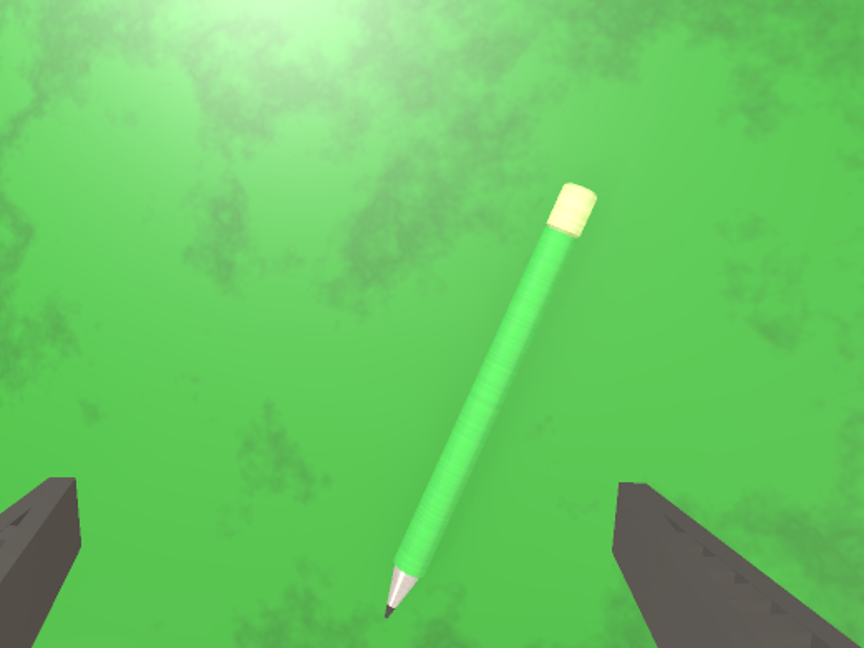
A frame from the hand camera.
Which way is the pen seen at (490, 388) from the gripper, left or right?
right
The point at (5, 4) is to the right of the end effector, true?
no
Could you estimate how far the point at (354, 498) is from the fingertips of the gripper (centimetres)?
around 13.4 cm
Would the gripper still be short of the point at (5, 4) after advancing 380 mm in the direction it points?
no
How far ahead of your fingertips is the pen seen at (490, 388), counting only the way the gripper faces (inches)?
around 4.1 in
